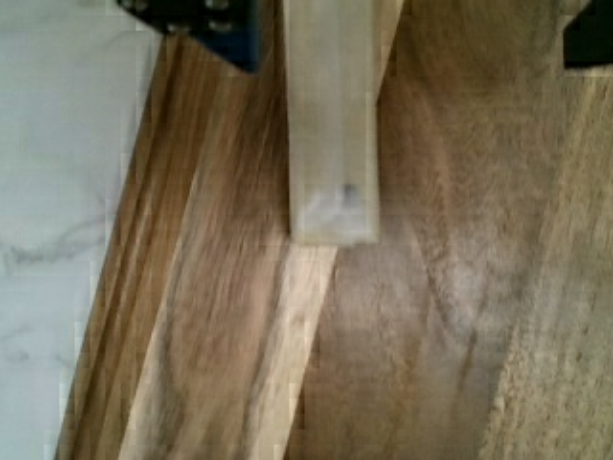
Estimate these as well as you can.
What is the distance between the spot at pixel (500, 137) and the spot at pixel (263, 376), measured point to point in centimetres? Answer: 13.3
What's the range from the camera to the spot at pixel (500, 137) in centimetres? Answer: 23.3
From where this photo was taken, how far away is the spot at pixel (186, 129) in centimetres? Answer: 24.0
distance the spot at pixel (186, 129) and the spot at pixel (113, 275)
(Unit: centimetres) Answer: 6.7
